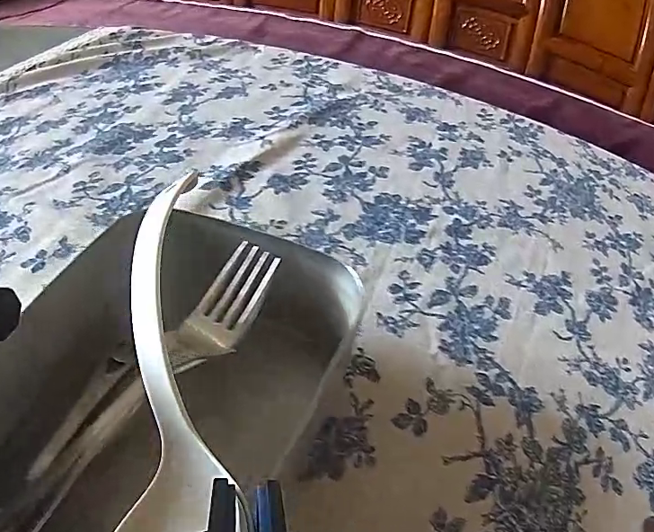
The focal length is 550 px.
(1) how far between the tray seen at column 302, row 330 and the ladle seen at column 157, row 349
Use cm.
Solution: About 13.0 cm.
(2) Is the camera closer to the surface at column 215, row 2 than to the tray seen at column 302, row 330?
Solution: No.
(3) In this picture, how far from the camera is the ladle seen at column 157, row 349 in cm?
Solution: About 14.1 cm.
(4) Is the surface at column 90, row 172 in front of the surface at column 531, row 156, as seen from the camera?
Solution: Yes.
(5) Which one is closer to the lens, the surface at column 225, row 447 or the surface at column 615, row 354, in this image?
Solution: The surface at column 225, row 447.
